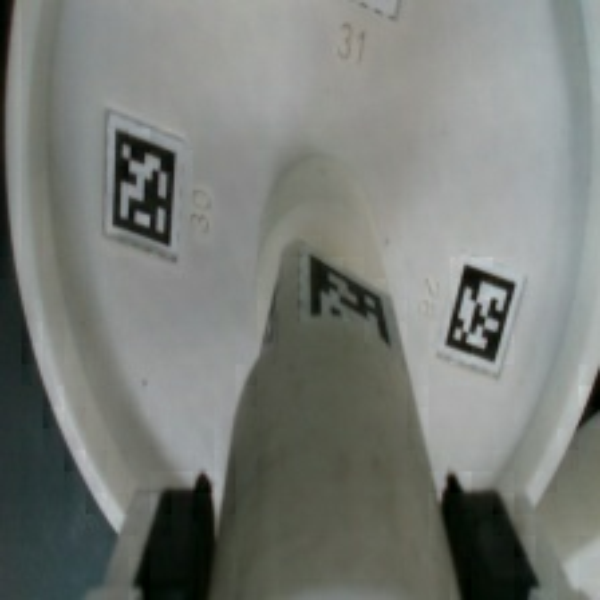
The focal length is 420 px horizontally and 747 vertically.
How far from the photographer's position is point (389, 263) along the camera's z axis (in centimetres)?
15.6

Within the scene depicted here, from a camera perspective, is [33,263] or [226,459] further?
[226,459]

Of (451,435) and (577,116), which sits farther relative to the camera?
(451,435)

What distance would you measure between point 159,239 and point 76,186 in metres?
0.030

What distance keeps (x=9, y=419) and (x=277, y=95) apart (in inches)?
5.49

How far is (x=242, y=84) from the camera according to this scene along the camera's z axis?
0.141 metres

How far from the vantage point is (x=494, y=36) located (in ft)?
0.447

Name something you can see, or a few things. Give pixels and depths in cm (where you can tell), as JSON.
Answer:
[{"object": "leg", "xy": [336, 403]}, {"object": "disc", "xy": [162, 295], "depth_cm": 16.1}]

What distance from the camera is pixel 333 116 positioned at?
0.143 metres

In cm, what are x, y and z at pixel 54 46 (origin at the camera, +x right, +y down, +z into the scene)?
(-7.9, -4.4, 13.5)

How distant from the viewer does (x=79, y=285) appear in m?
0.158

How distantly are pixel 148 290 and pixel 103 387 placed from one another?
31 mm

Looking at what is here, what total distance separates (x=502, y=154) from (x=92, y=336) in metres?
0.155

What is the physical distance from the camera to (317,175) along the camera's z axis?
0.476ft

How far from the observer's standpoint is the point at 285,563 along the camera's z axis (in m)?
0.061

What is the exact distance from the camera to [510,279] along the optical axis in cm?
15.8

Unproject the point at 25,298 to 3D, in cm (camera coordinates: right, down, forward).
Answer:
(-9.6, 0.1, 14.6)
